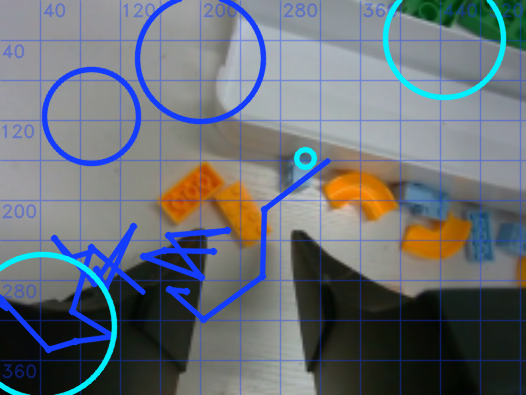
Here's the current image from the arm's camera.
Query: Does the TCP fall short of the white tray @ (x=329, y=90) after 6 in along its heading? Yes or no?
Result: No.
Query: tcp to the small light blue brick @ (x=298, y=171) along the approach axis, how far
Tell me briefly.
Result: It's 1.4 in.
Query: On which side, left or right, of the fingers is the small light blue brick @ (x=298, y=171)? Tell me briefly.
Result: My answer: right.
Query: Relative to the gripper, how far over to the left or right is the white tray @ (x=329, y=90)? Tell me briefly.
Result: From here, 1.7 in right.
